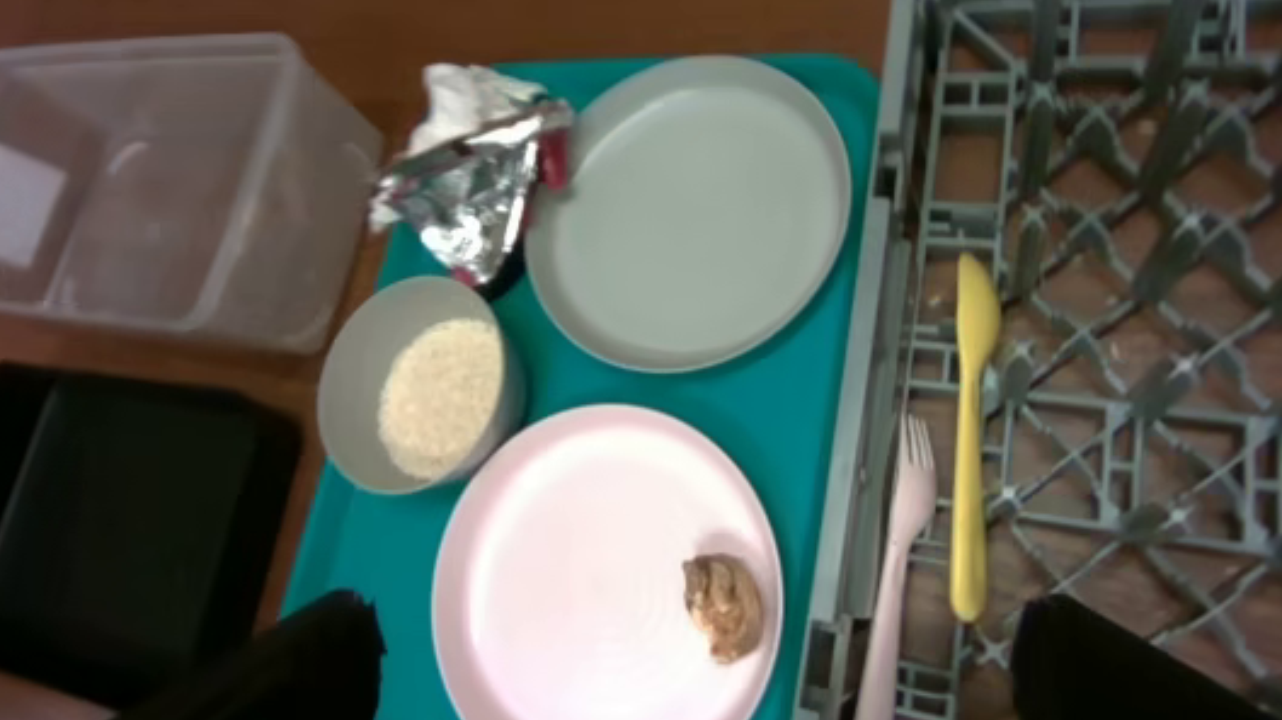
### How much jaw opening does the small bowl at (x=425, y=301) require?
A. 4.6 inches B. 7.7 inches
A

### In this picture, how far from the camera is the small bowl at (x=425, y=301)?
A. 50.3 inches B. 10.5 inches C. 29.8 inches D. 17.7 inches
D

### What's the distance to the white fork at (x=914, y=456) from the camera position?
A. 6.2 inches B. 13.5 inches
B

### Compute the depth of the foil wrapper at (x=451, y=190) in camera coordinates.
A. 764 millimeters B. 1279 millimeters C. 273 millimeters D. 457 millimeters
D

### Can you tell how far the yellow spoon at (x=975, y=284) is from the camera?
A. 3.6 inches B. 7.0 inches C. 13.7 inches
C

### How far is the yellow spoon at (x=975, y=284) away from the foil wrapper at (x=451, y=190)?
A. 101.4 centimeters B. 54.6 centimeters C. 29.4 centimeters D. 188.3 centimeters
C

